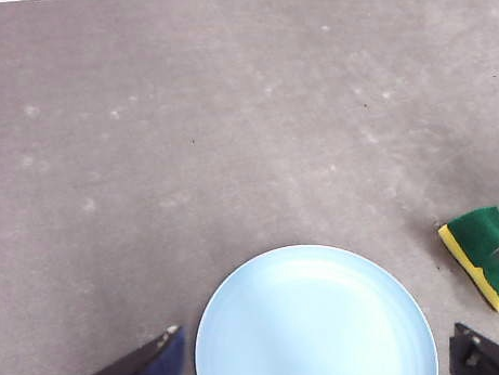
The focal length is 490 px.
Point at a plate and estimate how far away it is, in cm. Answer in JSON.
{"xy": [317, 359], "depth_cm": 42.1}
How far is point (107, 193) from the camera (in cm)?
48.2
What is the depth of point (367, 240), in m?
0.514
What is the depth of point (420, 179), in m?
0.581
